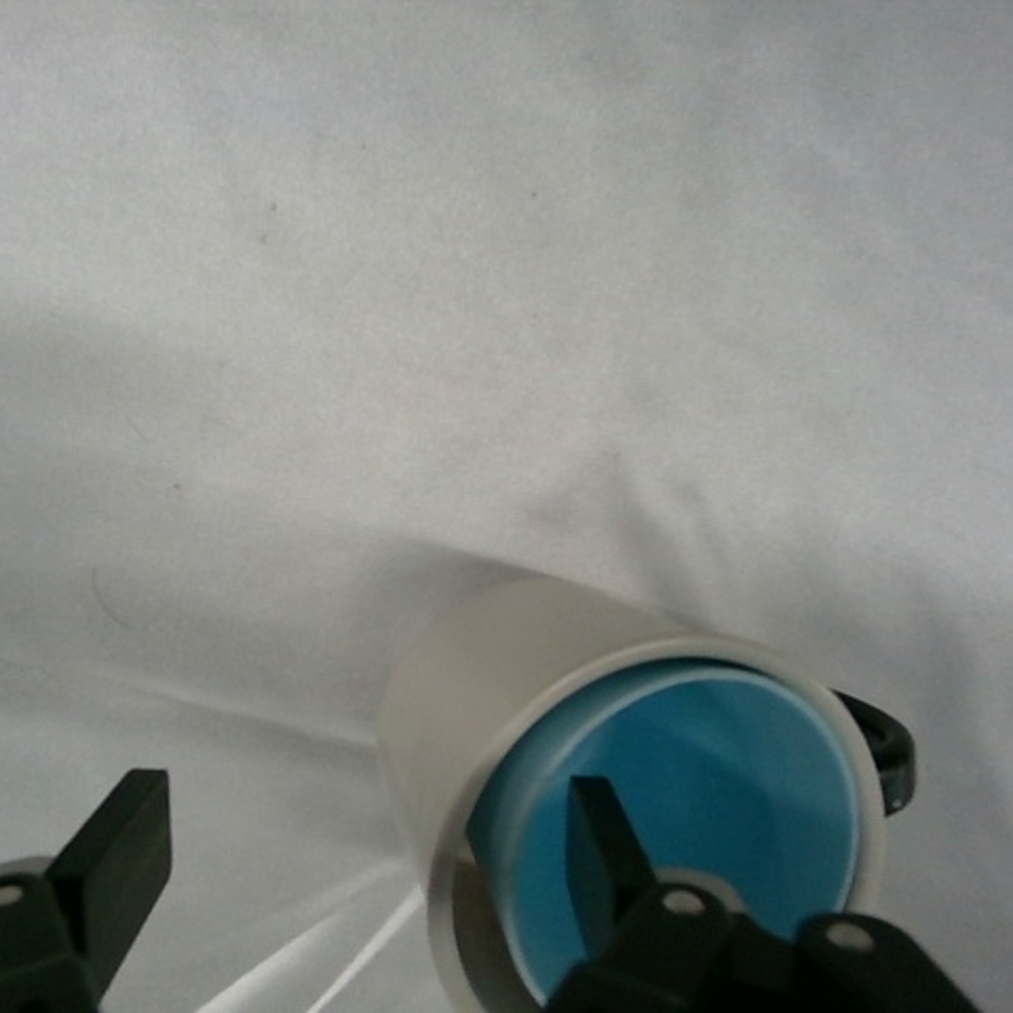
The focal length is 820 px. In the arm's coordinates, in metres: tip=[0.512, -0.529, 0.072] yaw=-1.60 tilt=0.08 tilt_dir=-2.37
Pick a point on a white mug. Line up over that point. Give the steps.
White mug: at (448, 718)
Spot straight below the gripper: (369, 691)
Error right in the image ~ 0.018 m
Error up in the image ~ 0.012 m (measured parallel to the ground, though from here the point appears below the landing spot)
Image right, in the arm's axes = (cos(yaw), sin(yaw)) = (cos(-1.60), sin(-1.60)) = (-0.029, -1.000)
Image up, in the arm's axes = (-sin(yaw), cos(yaw)) = (1.000, -0.029)
Move = error right * image right + error up * image up = 0.018 * (-0.029, -1.000) + 0.012 * (1.000, -0.029) = (0.011, -0.018) m
Goal = tip + move = (0.512, -0.529) + (0.011, -0.018) = (0.523, -0.547) m
Distance to move = sqrt(0.011**2 + (-0.018)**2) = 0.021 m
Lined up before the move (within 0.02 m)? 0.021 >= 0.02, so no
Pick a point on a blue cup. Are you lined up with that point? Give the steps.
Blue cup: at (689, 822)
Spot straight below the gripper: (369, 691)
Error right in the image ~ 0.082 m
Error up in the image ~ -0.026 m
Image right, in the arm's axes = (cos(yaw), sin(yaw)) = (cos(-1.60), sin(-1.60)) = (-0.029, -1.000)
Image up, in the arm's axes = (-sin(yaw), cos(yaw)) = (1.000, -0.029)
Move = error right * image right + error up * image up = 0.082 * (-0.029, -1.000) + (-0.026) * (1.000, -0.029) = (-0.028, -0.081) m
Goal = tip + move = (0.512, -0.529) + (-0.028, -0.081) = (0.484, -0.610) m
Distance to move = sqrt((-0.028)**2 + (-0.081)**2) = 0.086 m
Lined up (within 0.02 m)? 0.086 >= 0.02, so no
